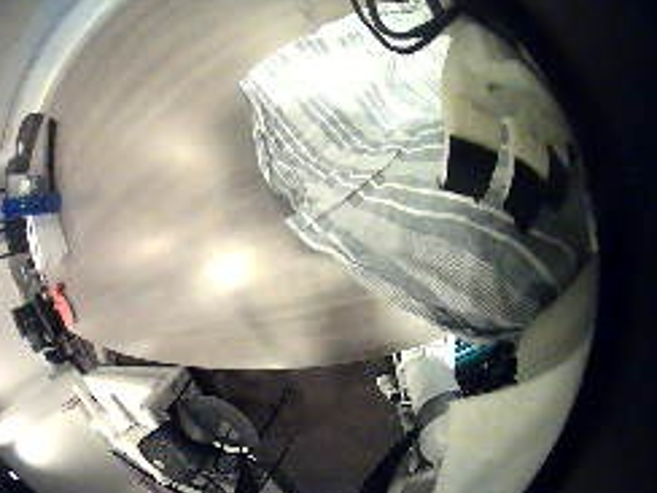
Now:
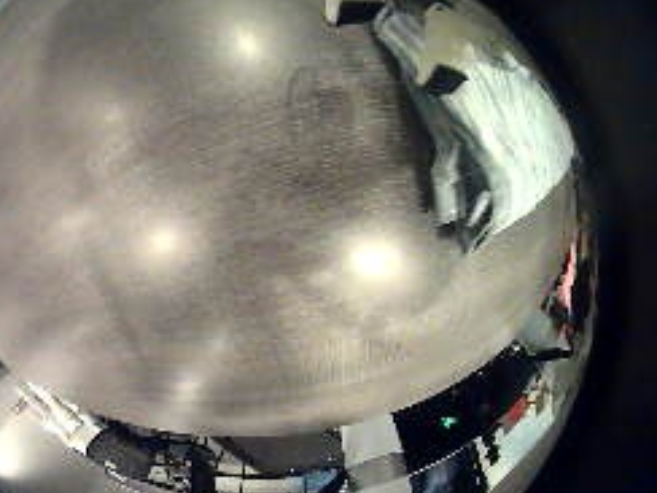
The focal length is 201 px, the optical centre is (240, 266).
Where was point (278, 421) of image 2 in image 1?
[361, 333]
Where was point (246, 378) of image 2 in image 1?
[342, 280]
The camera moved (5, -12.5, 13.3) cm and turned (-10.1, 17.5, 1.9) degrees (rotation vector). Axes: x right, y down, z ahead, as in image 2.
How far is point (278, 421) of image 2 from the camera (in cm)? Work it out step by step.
Same point in image 1: (361, 333)
Lens distortion: too large to triangulate
Depth ≈ 18.2 cm
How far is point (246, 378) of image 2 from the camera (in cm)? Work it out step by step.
Same point in image 1: (342, 280)
Lens distortion: too large to triangulate
Depth ≈ 15.2 cm
